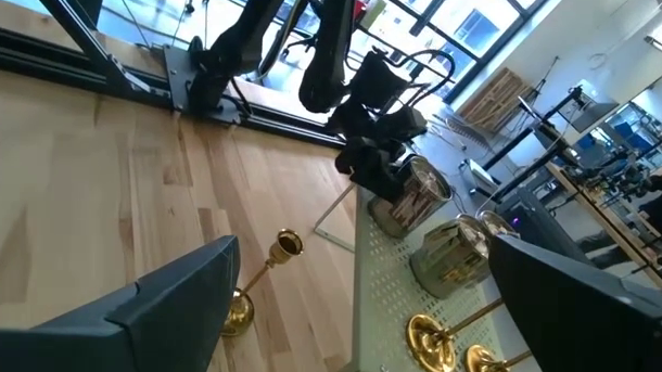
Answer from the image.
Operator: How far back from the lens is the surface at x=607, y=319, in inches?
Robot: 2.6 inches
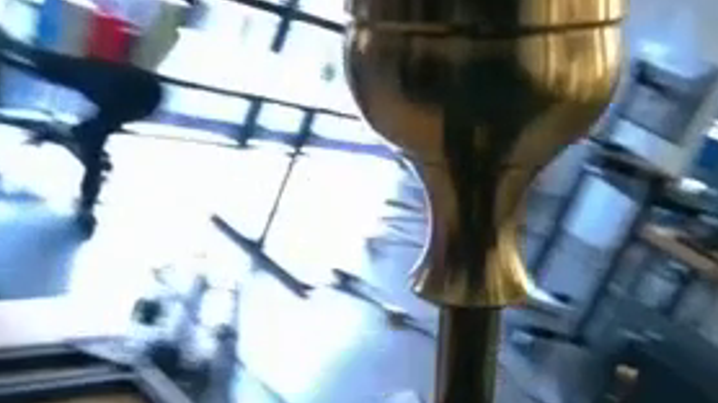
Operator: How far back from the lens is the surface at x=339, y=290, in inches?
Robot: 145.7 inches
